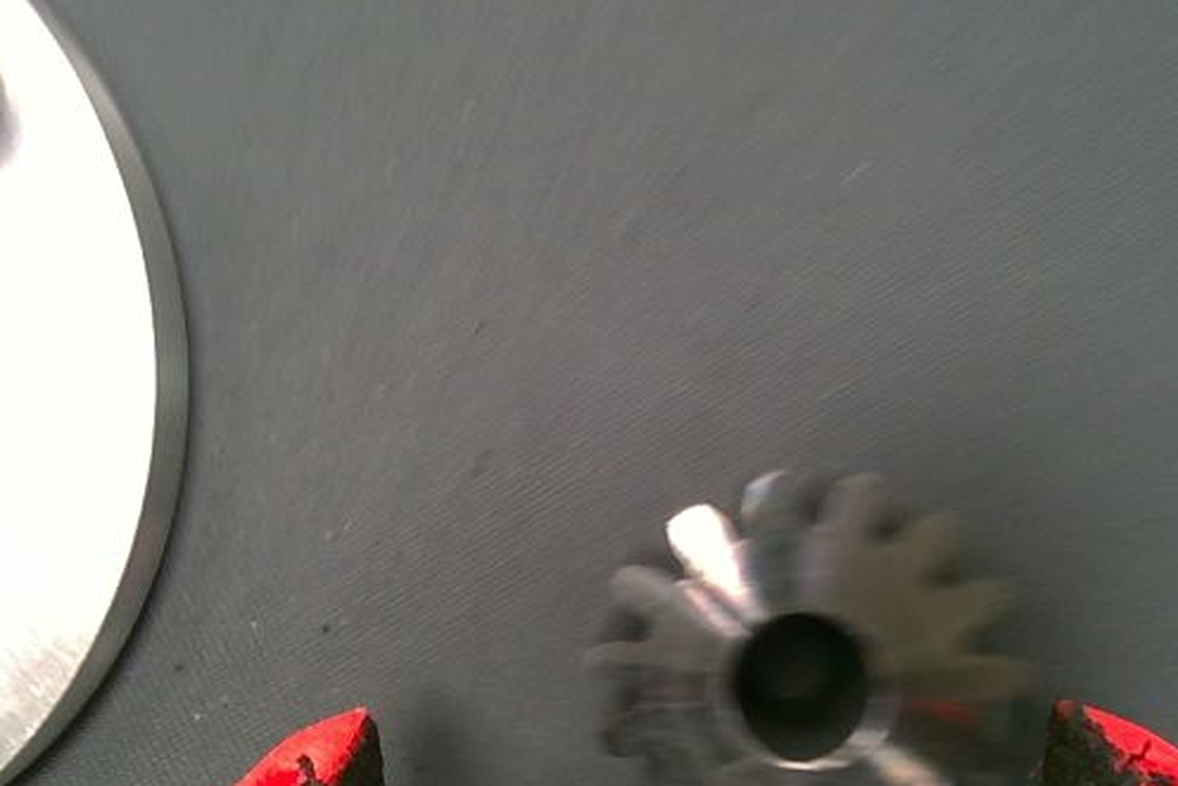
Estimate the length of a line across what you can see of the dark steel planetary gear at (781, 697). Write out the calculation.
Physical size ≈ 3.9 cm
Edge pixels: (647, 781), (967, 582)
Size in pixels = √((967 − 647)² + (781 − 582)²) = 377 px
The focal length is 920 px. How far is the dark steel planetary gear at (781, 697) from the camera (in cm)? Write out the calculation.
Distance = focal length × physical size / size in pixels = 920 × 3.9 / 377 = 9.5 cm
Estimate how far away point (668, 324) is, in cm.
11.1
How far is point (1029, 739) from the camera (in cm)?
11.1
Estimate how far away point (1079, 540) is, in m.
0.11
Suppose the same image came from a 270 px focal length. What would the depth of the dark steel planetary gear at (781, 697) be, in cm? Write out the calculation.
Distance = focal length × physical size / size in pixels = 270 × 3.9 / 377 = 2.8 cm
